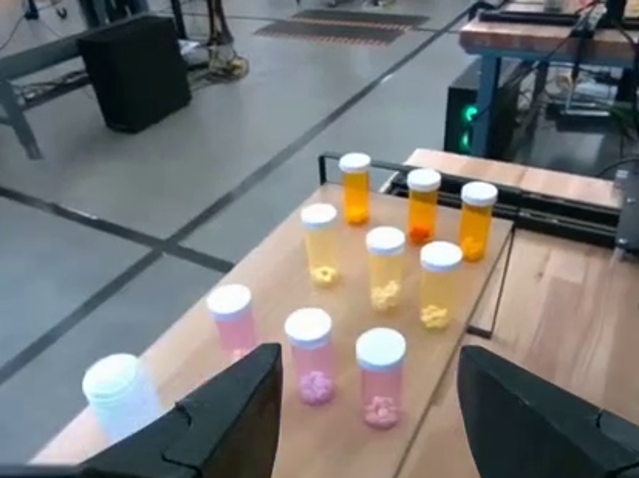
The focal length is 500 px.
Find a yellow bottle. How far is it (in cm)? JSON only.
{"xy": [480, 192], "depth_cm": 38.4}
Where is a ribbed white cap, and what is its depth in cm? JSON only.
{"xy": [384, 239], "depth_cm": 34.9}
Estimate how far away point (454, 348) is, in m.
0.34
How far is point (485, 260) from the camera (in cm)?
41.6
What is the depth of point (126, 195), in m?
2.57
